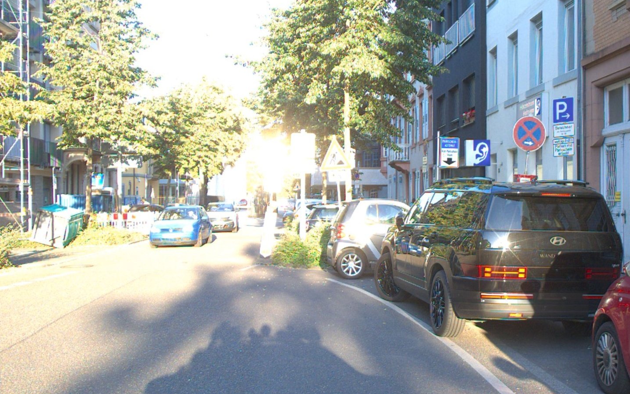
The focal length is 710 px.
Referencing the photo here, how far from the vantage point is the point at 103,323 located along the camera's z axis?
347 inches

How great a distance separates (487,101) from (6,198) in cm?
2333

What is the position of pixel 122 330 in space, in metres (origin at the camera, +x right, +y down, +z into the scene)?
(-2.22, 1.47, 8.33)

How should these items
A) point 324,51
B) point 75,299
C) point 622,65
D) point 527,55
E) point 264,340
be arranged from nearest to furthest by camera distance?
point 264,340 < point 75,299 < point 622,65 < point 324,51 < point 527,55

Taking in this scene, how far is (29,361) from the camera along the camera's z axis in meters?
6.89

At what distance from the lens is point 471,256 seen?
7.22 m

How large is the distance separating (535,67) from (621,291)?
50.3 feet

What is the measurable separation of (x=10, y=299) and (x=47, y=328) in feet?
11.5

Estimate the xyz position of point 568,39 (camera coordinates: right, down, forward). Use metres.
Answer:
(6.45, -3.82, 17.67)

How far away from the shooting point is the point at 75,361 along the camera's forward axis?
680 centimetres

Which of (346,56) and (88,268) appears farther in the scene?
(346,56)

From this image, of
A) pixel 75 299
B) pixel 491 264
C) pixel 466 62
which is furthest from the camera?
pixel 466 62

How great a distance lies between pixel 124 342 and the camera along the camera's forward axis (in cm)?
742

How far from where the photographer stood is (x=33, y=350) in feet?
24.1

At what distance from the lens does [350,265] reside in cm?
1404

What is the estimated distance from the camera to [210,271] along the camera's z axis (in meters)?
15.6

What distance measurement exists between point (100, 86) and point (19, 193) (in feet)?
33.3

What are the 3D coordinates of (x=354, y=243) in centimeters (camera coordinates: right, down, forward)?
(79, 88, 1408)

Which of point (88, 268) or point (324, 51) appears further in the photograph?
point (324, 51)

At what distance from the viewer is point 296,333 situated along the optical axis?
8.13 metres

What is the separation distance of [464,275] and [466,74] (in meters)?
20.2

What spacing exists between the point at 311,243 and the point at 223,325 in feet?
29.9

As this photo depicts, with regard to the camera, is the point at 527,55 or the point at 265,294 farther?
the point at 527,55
